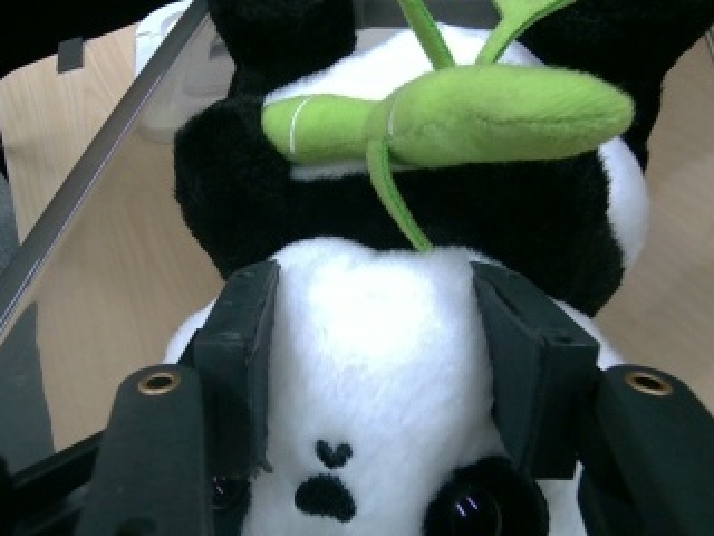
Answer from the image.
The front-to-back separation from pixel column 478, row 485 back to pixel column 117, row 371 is 156 mm.
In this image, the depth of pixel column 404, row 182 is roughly 118 mm.
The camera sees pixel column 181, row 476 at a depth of 49 mm.
